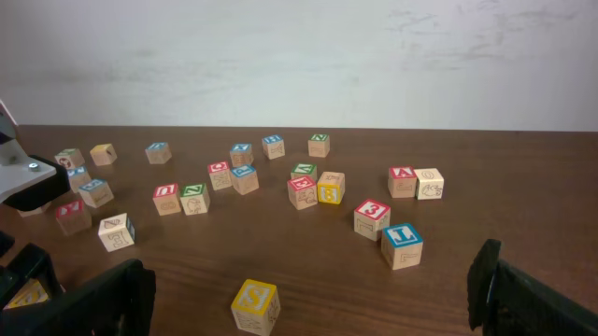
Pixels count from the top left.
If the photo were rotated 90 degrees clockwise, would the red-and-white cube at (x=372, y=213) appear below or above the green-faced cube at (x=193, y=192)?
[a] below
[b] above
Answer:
[a] below
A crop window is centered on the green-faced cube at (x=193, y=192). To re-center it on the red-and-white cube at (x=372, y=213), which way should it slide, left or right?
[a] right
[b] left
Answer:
[a] right
